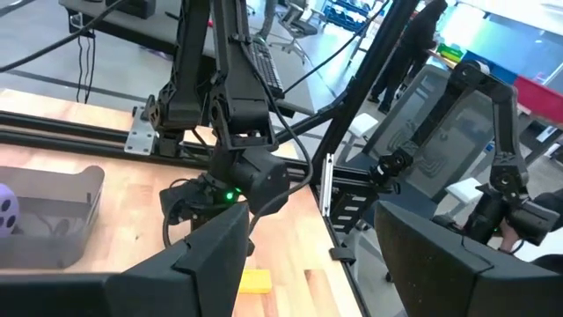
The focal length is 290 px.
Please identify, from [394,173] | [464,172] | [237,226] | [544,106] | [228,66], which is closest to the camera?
[237,226]

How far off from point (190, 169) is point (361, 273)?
4.526 ft

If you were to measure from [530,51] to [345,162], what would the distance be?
12.880 ft

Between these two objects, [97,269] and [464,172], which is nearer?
[97,269]

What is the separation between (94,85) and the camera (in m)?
2.16

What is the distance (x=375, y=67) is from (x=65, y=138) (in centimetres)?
62.8

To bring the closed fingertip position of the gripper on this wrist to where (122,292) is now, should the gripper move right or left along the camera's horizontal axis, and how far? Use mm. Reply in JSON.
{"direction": "left", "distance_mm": 32}

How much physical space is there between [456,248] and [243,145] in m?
0.31

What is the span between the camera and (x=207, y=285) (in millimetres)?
66

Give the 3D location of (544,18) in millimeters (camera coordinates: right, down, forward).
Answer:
(3510, -1920, 3813)

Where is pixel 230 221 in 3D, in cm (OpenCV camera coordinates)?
(-1.6, 1.8, 8.7)

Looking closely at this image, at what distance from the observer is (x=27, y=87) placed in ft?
6.19

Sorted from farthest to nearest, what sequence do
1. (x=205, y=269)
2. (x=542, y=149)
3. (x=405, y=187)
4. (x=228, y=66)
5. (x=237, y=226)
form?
(x=542, y=149) → (x=405, y=187) → (x=228, y=66) → (x=237, y=226) → (x=205, y=269)

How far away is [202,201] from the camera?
390mm

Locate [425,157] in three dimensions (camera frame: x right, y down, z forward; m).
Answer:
(0.756, -0.023, 1.514)

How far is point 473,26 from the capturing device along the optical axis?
4.01 meters

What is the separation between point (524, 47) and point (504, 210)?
452.7 centimetres

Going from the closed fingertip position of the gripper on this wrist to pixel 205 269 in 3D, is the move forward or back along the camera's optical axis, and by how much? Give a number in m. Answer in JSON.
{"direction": "back", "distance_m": 0.045}

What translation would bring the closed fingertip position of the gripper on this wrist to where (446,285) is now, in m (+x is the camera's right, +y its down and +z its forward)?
(0.028, 0.010, -0.043)

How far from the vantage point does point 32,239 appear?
0.34 metres

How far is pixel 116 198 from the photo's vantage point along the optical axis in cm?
50.7

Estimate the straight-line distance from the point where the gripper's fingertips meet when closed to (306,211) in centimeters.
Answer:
56.8

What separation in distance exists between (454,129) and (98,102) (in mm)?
2295

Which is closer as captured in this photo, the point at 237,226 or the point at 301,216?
the point at 237,226

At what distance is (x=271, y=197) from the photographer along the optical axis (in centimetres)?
35.3

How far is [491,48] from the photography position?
3919mm

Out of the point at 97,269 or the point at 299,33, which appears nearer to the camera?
the point at 97,269
